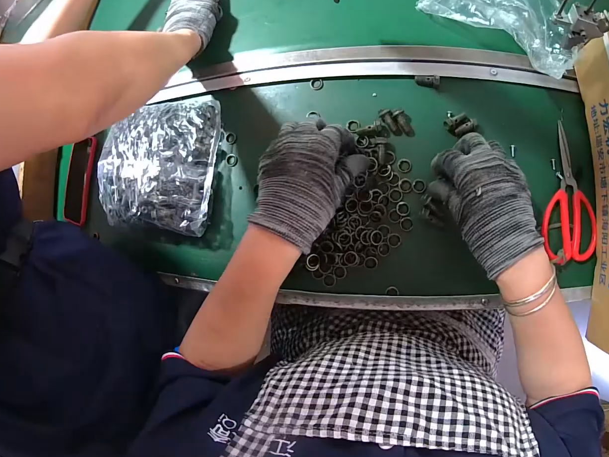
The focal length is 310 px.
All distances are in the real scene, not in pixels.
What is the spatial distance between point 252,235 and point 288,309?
0.243 m

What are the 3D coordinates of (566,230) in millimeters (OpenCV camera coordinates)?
(299, 9, 257)

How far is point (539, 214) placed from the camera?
276mm

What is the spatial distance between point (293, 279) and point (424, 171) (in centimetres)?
18.8

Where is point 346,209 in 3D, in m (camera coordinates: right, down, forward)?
(0.044, -0.020, 0.321)

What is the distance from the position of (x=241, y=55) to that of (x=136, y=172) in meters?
0.212

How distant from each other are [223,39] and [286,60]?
0.361 ft

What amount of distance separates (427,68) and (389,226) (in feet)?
0.620

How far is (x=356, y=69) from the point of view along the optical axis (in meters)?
0.318

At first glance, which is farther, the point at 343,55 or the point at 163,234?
the point at 163,234

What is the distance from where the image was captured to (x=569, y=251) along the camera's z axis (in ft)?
0.839

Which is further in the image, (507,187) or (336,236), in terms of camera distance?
(336,236)

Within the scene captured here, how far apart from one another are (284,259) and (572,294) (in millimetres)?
354

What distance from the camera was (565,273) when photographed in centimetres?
26.3

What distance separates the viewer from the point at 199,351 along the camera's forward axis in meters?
0.280

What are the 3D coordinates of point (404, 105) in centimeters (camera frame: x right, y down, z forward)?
(11.3, -13.7, 31.3)

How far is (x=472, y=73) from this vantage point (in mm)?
282

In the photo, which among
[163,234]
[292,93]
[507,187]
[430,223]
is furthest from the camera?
[163,234]

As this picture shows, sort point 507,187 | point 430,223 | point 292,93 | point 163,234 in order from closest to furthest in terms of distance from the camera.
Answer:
point 507,187 < point 430,223 < point 292,93 < point 163,234

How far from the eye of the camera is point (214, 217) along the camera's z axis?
0.374 m

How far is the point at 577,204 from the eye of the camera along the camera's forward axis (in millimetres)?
255

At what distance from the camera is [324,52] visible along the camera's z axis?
32.5 centimetres
